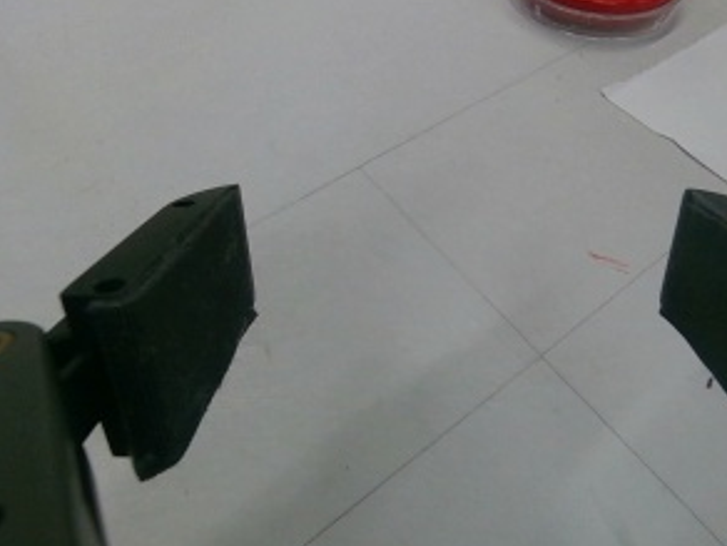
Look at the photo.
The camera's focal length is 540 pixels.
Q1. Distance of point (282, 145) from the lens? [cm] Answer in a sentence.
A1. The range from the camera to point (282, 145) is 20.4 cm.

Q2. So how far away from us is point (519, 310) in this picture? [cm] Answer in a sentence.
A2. Measured from the camera, point (519, 310) is 16.0 cm away.

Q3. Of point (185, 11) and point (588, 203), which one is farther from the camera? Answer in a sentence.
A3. From the camera's viewpoint, the farther of point (588, 203) and point (185, 11) is point (185, 11).

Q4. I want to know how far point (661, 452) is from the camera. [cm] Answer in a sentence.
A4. Point (661, 452) has a depth from the camera of 13.4 cm.

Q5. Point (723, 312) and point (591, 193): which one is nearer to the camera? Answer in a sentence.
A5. For point (723, 312) versus point (591, 193), closer to the camera is point (723, 312).

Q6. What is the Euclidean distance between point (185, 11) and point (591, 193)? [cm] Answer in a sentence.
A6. The distance from point (185, 11) to point (591, 193) is 19.8 cm.

